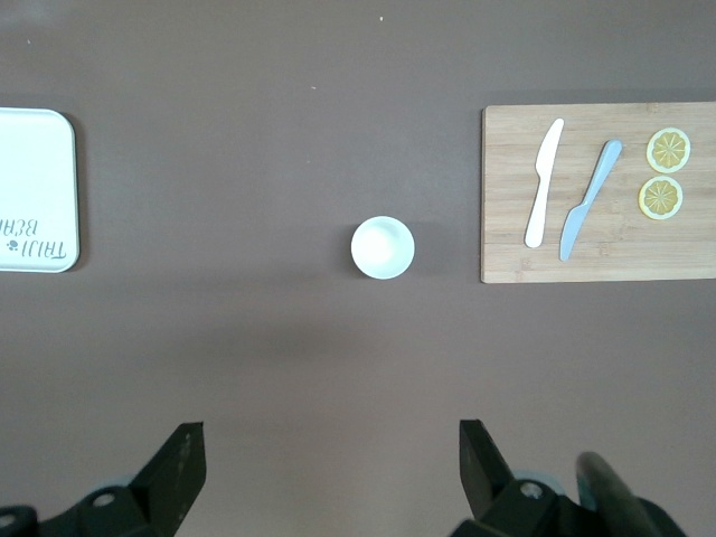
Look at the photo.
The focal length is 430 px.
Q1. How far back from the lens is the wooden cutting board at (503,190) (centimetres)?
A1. About 58.5 cm

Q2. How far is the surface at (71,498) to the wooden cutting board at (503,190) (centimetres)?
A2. About 78.3 cm

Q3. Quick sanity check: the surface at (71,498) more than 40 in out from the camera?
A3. No

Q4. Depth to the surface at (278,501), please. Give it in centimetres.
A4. About 65.2 cm

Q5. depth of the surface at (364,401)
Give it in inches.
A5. About 25.0 in

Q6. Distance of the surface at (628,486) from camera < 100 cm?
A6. Yes

